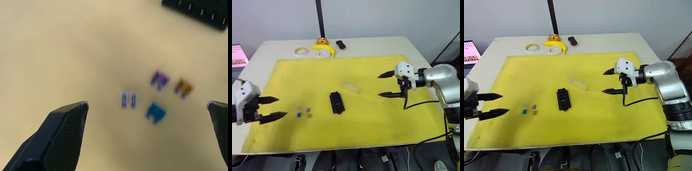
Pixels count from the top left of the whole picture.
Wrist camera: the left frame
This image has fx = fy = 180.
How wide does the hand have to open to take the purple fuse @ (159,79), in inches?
0.7
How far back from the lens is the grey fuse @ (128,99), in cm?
19.7
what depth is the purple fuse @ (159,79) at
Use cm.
20.4
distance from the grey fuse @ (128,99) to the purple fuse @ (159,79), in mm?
44
